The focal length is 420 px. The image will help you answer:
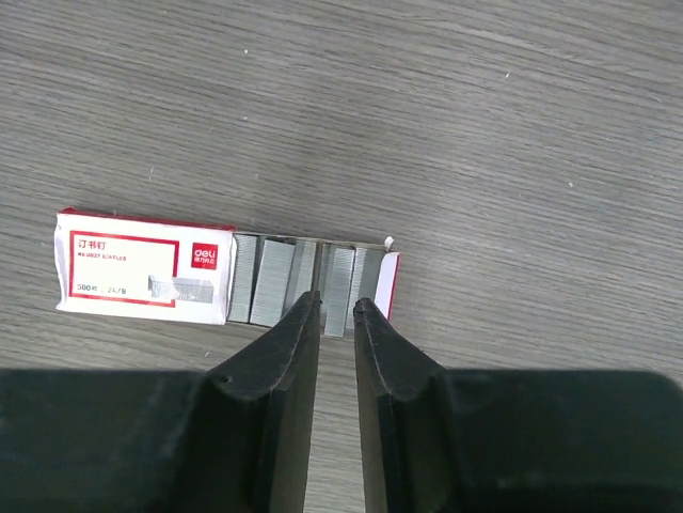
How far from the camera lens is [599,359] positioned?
18.7 cm

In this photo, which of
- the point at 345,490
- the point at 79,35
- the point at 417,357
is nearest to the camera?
the point at 417,357

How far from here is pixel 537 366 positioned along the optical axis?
0.187 m

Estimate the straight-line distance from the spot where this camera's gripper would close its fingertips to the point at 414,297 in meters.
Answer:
0.046

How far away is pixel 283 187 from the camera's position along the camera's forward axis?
173 millimetres

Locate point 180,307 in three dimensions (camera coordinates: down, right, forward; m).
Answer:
(0.020, -0.065, 0.166)

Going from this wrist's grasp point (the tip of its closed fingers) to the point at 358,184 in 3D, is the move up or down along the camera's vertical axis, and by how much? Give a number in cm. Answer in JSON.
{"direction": "up", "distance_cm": 4.8}

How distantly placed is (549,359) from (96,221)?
199 mm

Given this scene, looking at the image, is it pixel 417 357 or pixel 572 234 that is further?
pixel 572 234

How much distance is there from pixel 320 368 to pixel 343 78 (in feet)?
0.401

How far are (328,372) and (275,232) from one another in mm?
65

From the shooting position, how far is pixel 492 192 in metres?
0.177

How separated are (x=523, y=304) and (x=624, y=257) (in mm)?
49

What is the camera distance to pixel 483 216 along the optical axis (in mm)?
178

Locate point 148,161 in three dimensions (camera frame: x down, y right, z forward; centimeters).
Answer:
(-3.8, -7.9, 17.0)

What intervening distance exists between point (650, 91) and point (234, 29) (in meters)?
0.174

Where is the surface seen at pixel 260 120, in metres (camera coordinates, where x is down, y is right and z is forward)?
(-0.055, -0.033, 0.170)

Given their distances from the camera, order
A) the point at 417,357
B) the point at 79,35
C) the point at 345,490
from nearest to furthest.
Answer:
1. the point at 417,357
2. the point at 79,35
3. the point at 345,490

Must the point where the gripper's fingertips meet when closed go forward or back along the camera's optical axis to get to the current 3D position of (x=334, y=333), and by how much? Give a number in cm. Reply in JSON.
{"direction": "forward", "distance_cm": 2.8}

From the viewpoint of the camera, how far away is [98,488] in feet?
0.098

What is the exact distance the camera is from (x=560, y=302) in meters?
0.183

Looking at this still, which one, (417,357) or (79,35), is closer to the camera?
(417,357)

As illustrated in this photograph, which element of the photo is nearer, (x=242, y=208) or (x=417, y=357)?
(x=417, y=357)

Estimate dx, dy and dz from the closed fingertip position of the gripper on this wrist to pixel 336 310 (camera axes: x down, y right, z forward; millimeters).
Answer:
(5, 0, 27)

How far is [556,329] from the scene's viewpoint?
0.185 metres

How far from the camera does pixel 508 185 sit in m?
0.176
